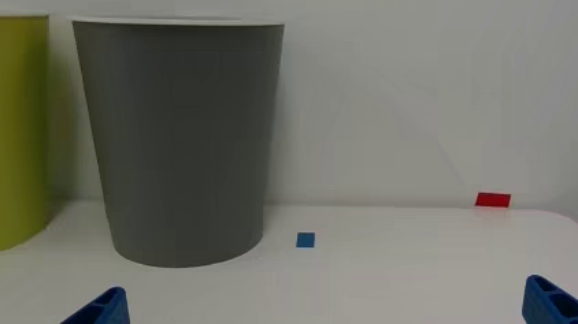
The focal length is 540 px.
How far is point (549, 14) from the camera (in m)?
0.634
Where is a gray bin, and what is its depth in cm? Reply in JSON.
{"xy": [181, 141], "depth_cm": 47.1}
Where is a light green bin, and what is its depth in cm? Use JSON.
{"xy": [21, 127], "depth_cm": 51.6}
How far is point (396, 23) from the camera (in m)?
0.631
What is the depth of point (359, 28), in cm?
63.1
